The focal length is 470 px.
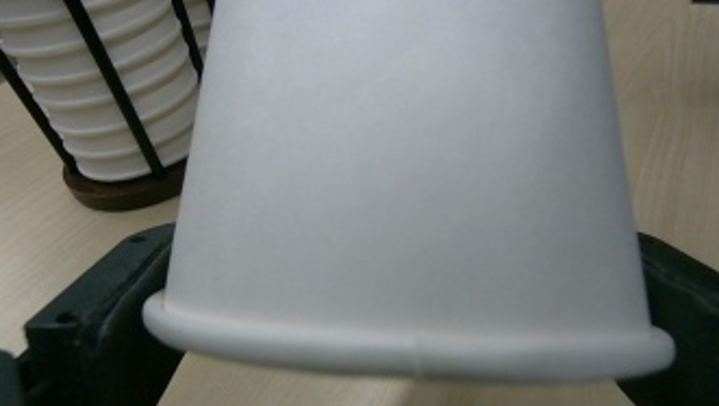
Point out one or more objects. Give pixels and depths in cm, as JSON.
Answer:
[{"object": "cup", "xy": [407, 168], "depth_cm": 5.5}]

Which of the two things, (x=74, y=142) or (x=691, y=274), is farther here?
(x=74, y=142)

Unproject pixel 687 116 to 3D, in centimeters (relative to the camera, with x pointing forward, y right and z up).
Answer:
(26.3, 18.0, 4.8)

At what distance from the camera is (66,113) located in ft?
0.784

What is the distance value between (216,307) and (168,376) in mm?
30

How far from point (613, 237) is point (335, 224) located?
1.42 inches

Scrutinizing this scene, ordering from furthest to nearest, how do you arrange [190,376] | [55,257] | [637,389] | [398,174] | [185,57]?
[185,57], [55,257], [190,376], [637,389], [398,174]

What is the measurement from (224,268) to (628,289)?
0.052m

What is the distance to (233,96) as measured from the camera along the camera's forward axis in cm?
6.3

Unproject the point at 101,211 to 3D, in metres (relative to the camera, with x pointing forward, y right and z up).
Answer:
(0.266, -0.149, -0.005)

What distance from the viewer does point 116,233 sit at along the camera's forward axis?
0.250m

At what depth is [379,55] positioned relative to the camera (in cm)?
5.7

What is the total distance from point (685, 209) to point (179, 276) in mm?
224

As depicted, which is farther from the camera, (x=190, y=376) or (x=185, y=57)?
(x=185, y=57)

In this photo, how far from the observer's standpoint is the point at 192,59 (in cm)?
27.7

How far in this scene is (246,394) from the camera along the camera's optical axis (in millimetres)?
170

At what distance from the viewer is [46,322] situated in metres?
0.061

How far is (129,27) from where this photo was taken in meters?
0.222
